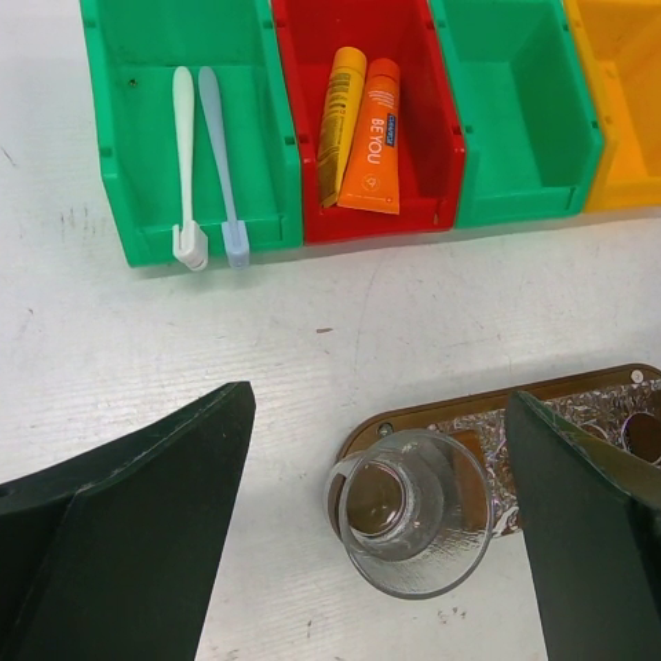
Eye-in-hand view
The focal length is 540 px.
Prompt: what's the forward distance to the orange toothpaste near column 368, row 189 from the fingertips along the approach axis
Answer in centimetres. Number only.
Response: 26

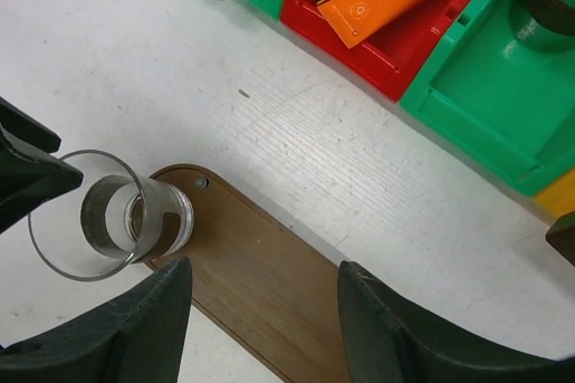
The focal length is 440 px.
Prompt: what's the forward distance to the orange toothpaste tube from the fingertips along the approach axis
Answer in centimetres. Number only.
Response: 25

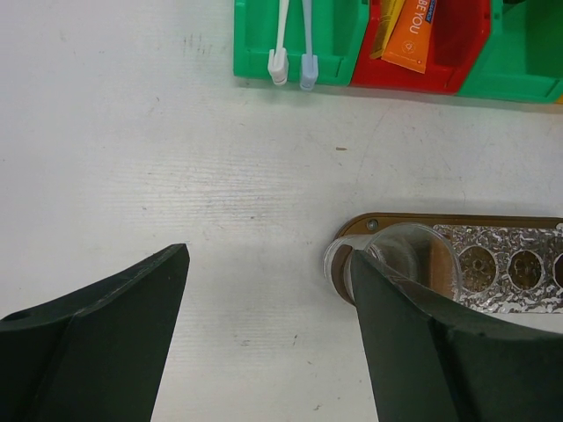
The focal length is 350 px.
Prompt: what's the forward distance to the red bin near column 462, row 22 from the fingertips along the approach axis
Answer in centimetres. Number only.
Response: 29

